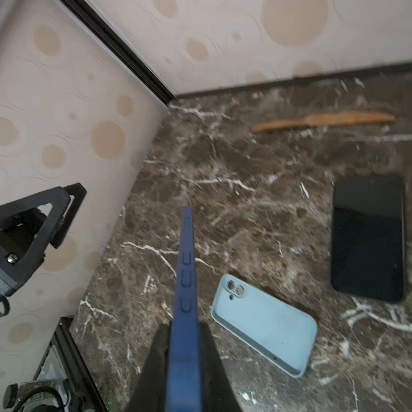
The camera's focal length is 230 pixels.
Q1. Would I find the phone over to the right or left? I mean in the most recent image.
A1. right

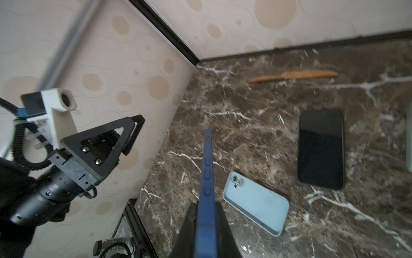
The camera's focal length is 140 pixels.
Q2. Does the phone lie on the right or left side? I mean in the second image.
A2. right

